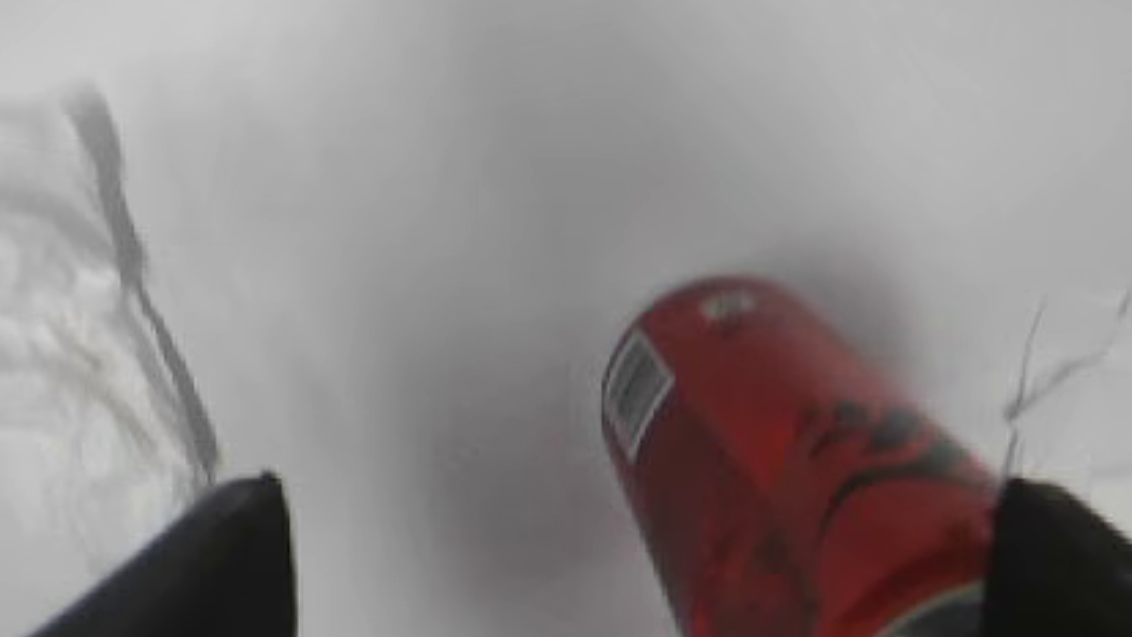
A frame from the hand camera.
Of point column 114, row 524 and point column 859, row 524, point column 114, row 524 is lower.
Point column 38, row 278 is 0.7 inches above the table.
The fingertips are 6.8 inches off the table.
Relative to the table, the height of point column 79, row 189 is 0.7 inches.
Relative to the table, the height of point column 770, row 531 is 4.1 inches.
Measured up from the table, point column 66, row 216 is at 0.7 inches.
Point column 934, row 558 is 5.2 inches above the table.
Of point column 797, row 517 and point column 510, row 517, point column 510, row 517 is lower.
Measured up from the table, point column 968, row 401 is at 0.0 inches.
